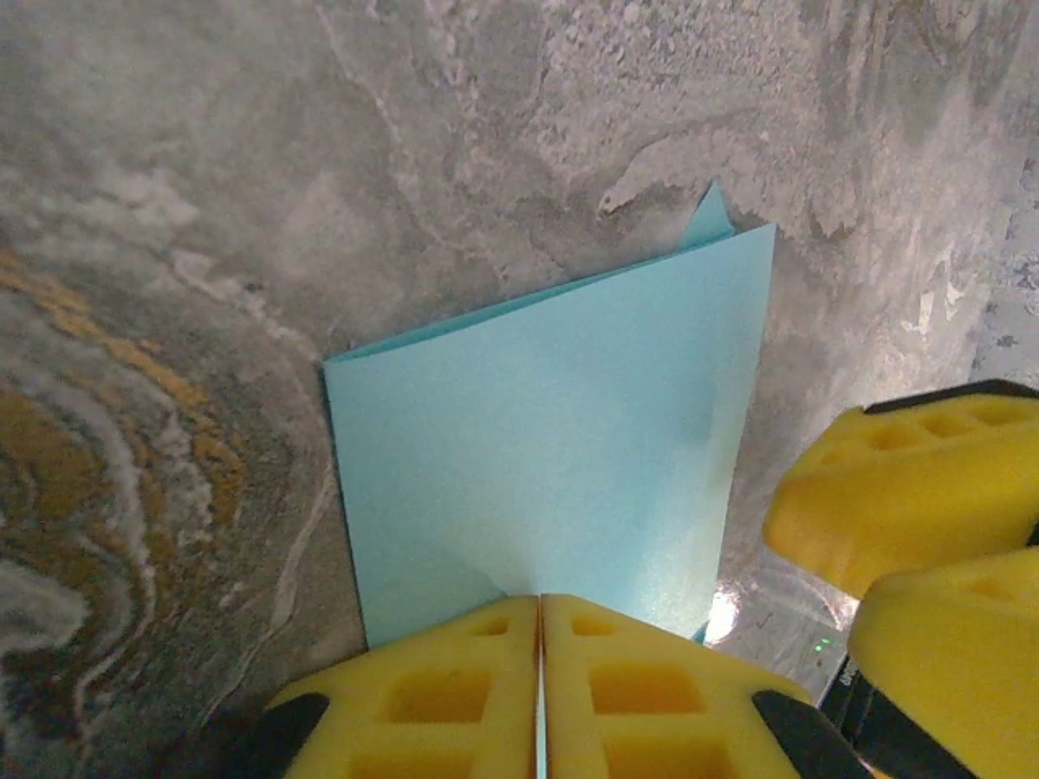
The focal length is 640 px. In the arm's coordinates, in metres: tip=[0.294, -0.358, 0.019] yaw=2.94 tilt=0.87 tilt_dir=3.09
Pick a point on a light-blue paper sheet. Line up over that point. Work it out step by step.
Light-blue paper sheet: at (539, 442)
Spot straight below the gripper: (517, 618)
Gap right in the picture: about 0.002 m
Gap up in the picture: about 0.028 m
Picture right, in the arm's axes = (cos(yaw), sin(yaw)) = (cos(2.94), sin(2.94)) = (-0.980, 0.200)
Picture up, in the arm's axes = (-sin(yaw), cos(yaw)) = (-0.200, -0.980)
Move = gap right * picture right + gap up * picture up = 0.002 * (-0.980, 0.200) + 0.028 * (-0.200, -0.980) = (-0.008, -0.027) m
Goal = tip + move = (0.294, -0.358) + (-0.008, -0.027) = (0.286, -0.385) m
Distance to move = sqrt((-0.008)^2 + (-0.027)^2) = 0.028 m
Lined up before moving (within 0.02 m)? 0.028 >= 0.02, so no
